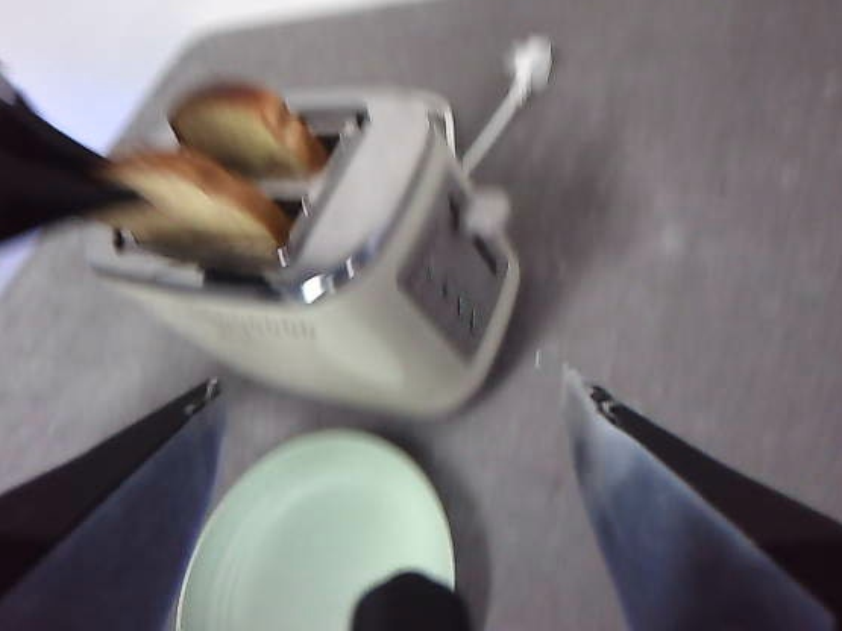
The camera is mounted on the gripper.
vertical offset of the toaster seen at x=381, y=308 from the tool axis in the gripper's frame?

Down 7.9 cm.

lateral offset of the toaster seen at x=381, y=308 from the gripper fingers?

Left 0.9 cm.

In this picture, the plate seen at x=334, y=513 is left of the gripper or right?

Left.

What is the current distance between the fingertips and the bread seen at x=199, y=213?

26.7 cm.

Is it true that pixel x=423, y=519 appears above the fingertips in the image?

No.

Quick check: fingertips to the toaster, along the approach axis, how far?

21.2 cm.

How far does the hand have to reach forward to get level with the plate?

25.0 cm.

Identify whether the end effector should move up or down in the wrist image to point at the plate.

Down.

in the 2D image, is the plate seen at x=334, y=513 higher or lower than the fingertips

Lower.

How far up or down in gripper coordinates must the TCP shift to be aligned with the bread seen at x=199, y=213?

Down 3.6 cm.

